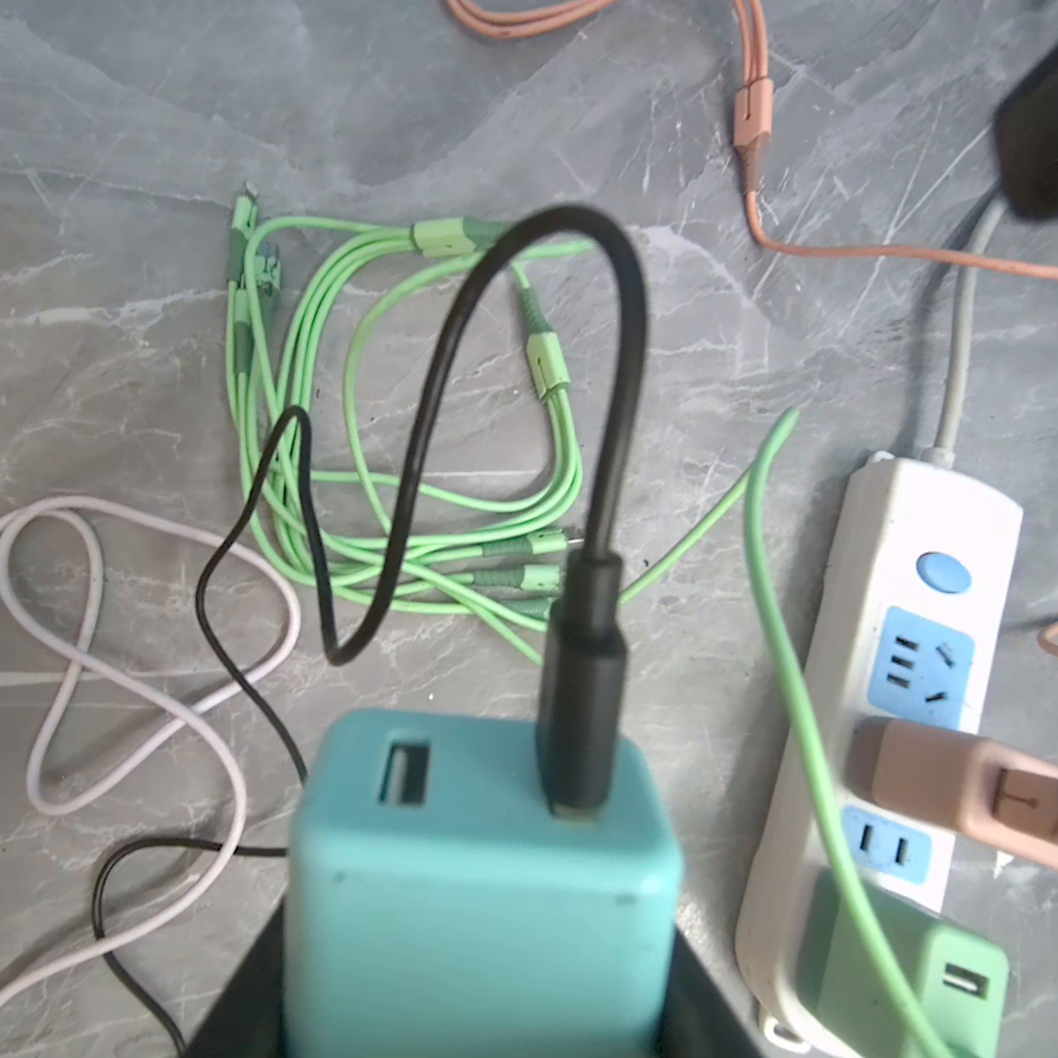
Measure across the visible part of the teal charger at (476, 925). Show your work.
True size: about 3.9 cm
Endpoints: (285, 909), (672, 942)
Apparent size = sqrt((672 - 285)^2 + (942 - 909)^2) = 388 px
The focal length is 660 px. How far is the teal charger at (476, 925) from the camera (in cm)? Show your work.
Distance from the camera = focal length * true size / apparent size = 660 * 3.9 / 388 = 6.6 cm
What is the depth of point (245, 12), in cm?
27.4
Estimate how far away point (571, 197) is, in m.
0.274
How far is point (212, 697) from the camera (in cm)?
23.2
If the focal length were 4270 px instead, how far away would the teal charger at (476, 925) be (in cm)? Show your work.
Distance from the camera = focal length * true size / apparent size = 4270 * 3.9 / 388 = 42.9 cm
